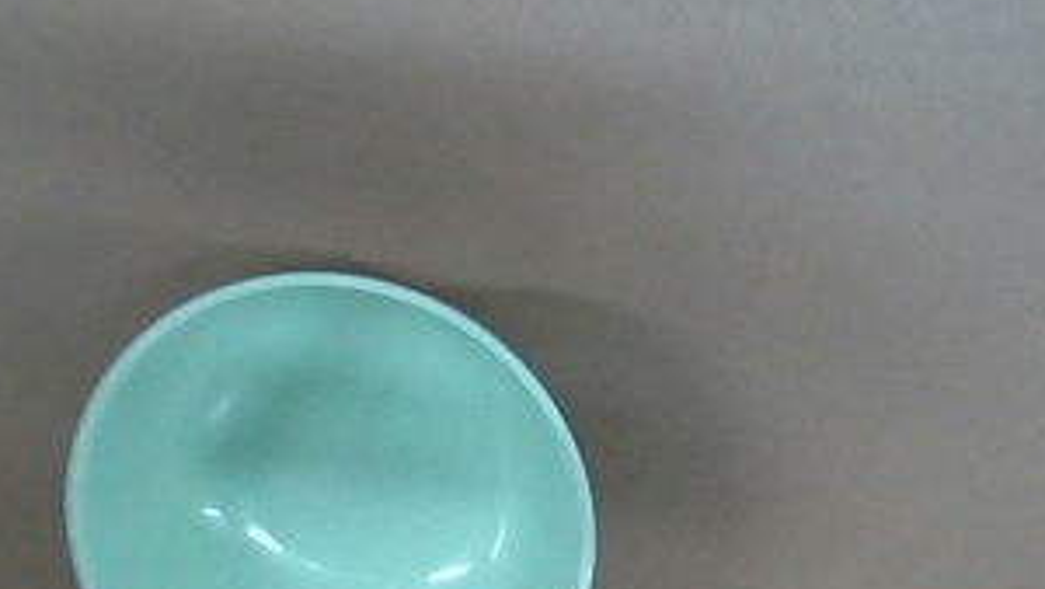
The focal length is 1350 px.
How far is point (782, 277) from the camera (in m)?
0.365
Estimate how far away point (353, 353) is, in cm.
37.6
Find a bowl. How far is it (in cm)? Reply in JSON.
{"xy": [325, 486], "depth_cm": 39.0}
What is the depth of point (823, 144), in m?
0.354
